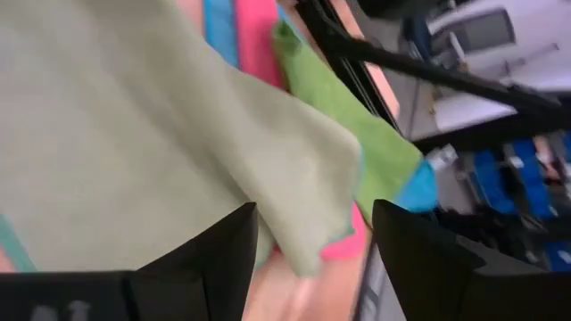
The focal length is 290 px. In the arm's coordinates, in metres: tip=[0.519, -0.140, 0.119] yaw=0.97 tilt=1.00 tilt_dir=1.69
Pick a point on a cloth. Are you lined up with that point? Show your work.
Cloth: pixel (152, 138)
Going straight down, the gripper lands at: (171, 222)
Gap right in the image ≈ -0.017 m
Gap up in the image ≈ 0.050 m
Image right, in the arm's axes = (cos(yaw), sin(yaw)) = (cos(0.97), sin(0.97)) = (0.565, 0.825)
Image up, in the arm's axes = (-sin(yaw), cos(yaw)) = (-0.825, 0.565)
Move = gap right · image right + gap up · image up = -0.017 · (0.565, 0.825) + 0.050 · (-0.825, 0.565) = (-0.051, 0.014) m
Goal = tip + move = (0.519, -0.140) + (-0.051, 0.014) = (0.468, -0.126) m
Length of the move = √((-0.051)² + 0.014²) = 0.053 m
Lined up (within 0.02 m)? 0.053 ≥ 0.02, so no
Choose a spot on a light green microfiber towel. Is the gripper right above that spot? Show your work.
Light green microfiber towel: pixel (391, 156)
Going straight down, the gripper lands at: (171, 222)
Gap right in the image ≈ 0.230 m
Gap up in the image ≈ 0.079 m
Image right, in the arm's axes = (cos(yaw), sin(yaw)) = (cos(0.97), sin(0.97)) = (0.565, 0.825)
Image up, in the arm's axes = (-sin(yaw), cos(yaw)) = (-0.825, 0.565)
Move = gap right · image right + gap up · image up = 0.230 · (0.565, 0.825) + 0.079 · (-0.825, 0.565) = (0.065, 0.234) m
Goal = tip + move = (0.519, -0.140) + (0.065, 0.234) = (0.584, 0.094) m
Length of the move = √(0.065² + 0.234²) = 0.243 m
Lined up (within 0.02 m)? 0.243 ≥ 0.02, so no
